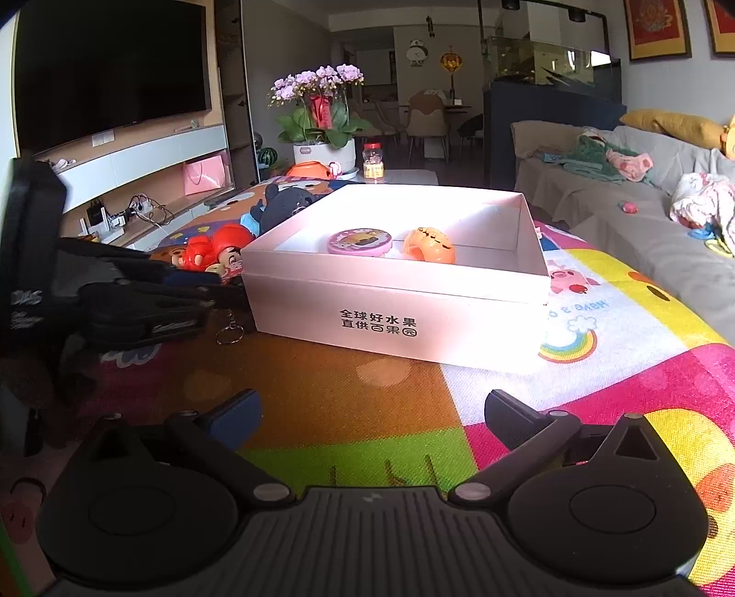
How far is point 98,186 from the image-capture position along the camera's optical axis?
4.253ft

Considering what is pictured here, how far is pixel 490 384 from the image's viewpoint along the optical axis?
19.4 centimetres

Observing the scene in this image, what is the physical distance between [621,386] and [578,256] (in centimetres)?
20.3

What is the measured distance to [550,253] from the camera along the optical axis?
0.336m

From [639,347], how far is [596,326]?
4.0 centimetres

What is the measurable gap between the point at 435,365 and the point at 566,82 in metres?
2.489

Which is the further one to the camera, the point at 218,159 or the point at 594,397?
the point at 218,159

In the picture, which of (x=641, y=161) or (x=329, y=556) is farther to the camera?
(x=641, y=161)

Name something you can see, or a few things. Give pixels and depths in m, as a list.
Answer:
- white box (395, 294): 0.195 m
- round tin (359, 242): 0.276 m
- sofa (643, 207): 0.812 m
- mat (349, 395): 0.197 m
- flower pot (324, 152): 1.192 m
- jar (375, 162): 1.268 m

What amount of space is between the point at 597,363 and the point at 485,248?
191 mm

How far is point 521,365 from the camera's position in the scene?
19.4 centimetres

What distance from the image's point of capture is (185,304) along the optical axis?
17.5 centimetres

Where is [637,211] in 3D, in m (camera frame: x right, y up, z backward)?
(0.813, 0.303, -0.784)

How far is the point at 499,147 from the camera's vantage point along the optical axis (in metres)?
1.885

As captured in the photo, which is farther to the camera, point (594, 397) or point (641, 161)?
point (641, 161)

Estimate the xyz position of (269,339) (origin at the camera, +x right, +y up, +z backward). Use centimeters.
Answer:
(-7.7, -2.2, -24.7)

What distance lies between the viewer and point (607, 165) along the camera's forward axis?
1118 millimetres

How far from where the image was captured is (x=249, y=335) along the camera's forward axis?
0.826 ft
